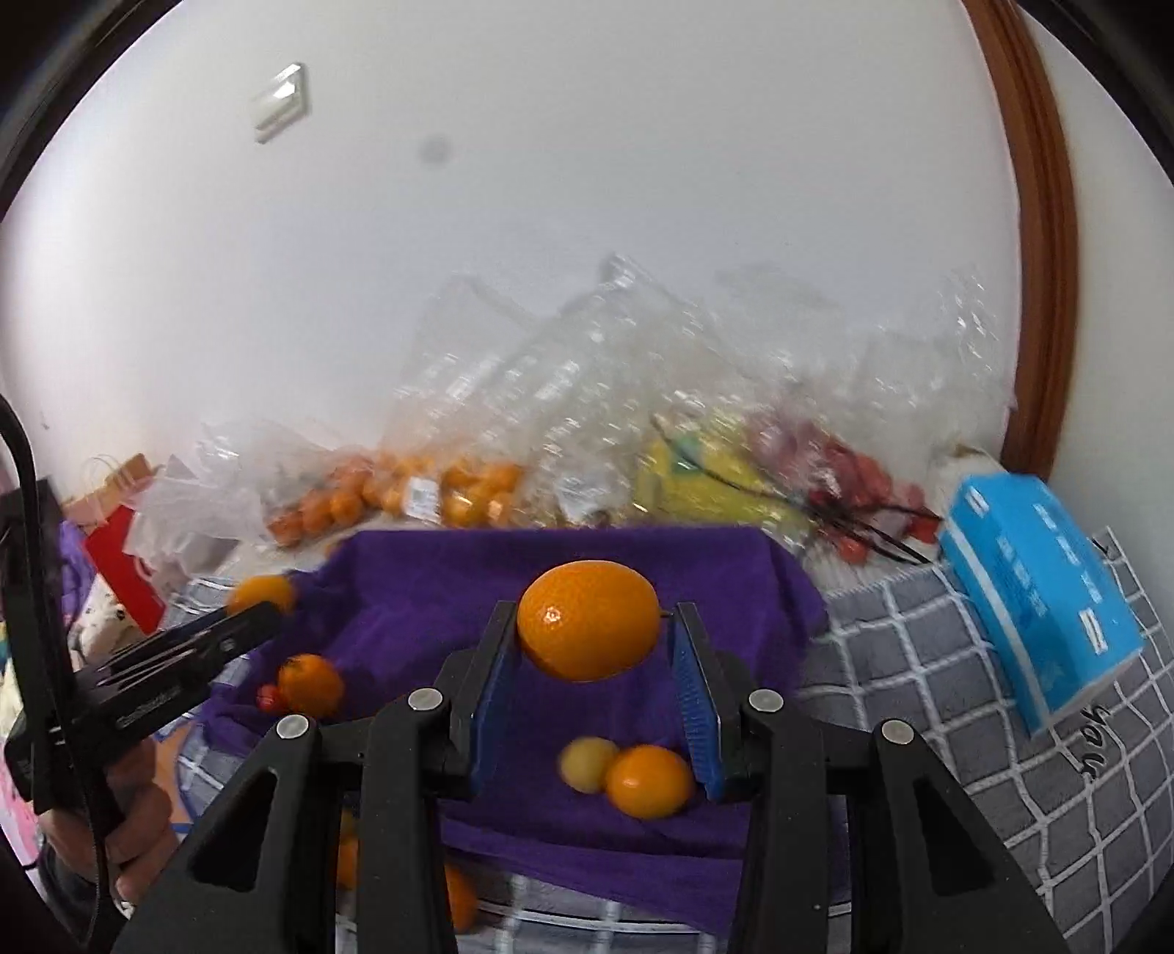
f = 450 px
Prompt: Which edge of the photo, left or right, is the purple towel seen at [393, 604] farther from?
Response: right

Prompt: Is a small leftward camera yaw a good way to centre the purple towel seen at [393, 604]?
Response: yes

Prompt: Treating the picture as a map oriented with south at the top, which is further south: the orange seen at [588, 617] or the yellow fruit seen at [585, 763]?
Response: the orange

